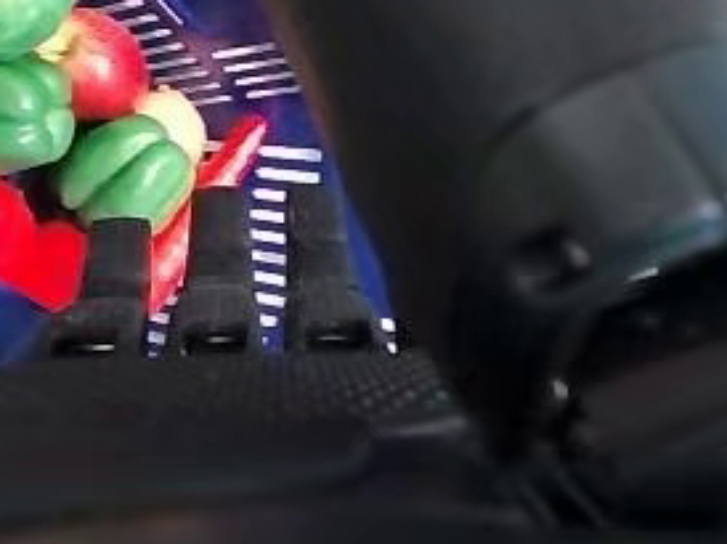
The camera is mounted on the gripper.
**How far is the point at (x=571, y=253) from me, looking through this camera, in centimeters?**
5.5 centimeters or so.

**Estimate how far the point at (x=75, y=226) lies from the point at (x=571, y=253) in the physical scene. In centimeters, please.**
approx 45.4 centimeters

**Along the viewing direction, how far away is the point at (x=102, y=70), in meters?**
0.454 meters from the camera.

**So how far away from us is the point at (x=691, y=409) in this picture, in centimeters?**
Its depth is about 6.0 centimeters.

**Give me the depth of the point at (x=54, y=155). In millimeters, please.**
I'd estimate 430 millimeters.

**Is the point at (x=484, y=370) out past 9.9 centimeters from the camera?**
No

